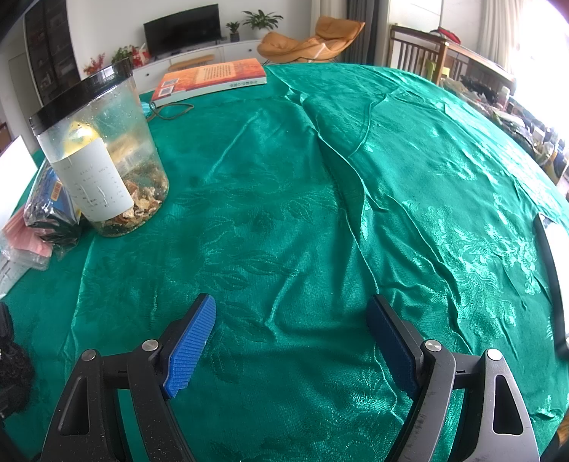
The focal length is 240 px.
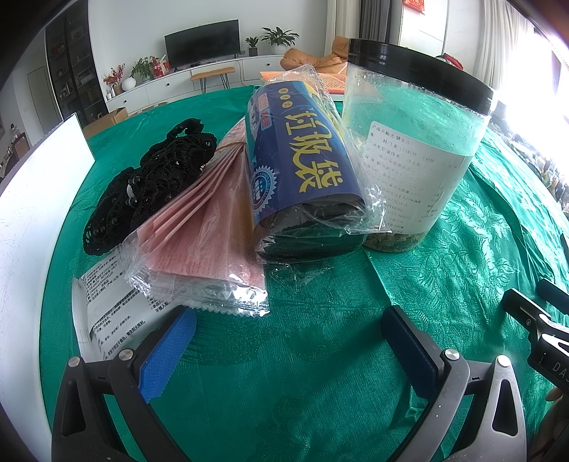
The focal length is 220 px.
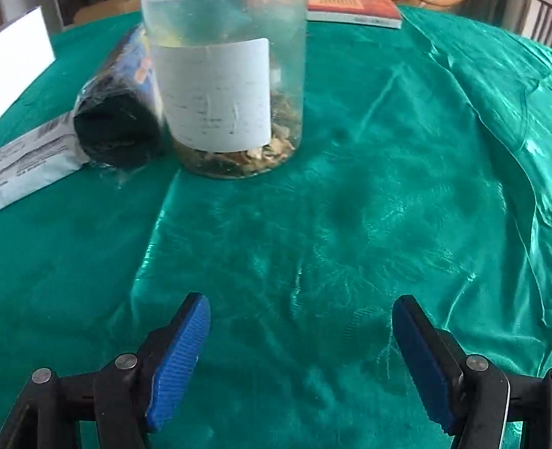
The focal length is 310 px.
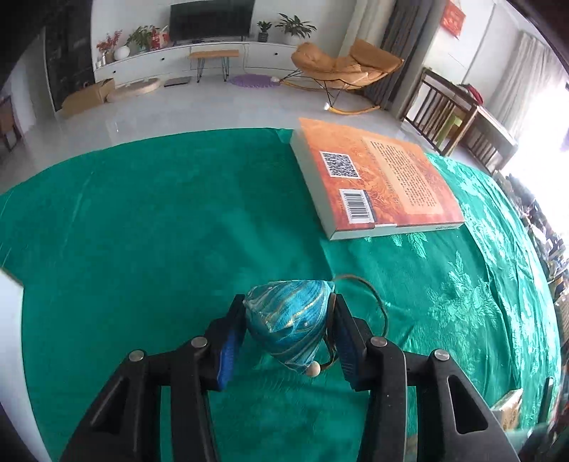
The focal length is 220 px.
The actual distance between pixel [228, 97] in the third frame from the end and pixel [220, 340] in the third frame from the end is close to 42 cm.
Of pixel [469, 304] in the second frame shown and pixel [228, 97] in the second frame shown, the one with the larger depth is pixel [228, 97] in the second frame shown.
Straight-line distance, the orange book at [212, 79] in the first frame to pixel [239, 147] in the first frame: 24 cm.
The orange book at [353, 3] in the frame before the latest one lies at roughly 34 cm from the camera.
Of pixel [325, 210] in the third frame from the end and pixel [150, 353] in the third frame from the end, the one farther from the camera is pixel [325, 210] in the third frame from the end.
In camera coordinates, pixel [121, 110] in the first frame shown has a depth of 11 cm.
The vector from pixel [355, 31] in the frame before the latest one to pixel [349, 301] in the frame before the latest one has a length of 34 cm.
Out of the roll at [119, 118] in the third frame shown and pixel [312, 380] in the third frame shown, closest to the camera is pixel [312, 380] in the third frame shown.
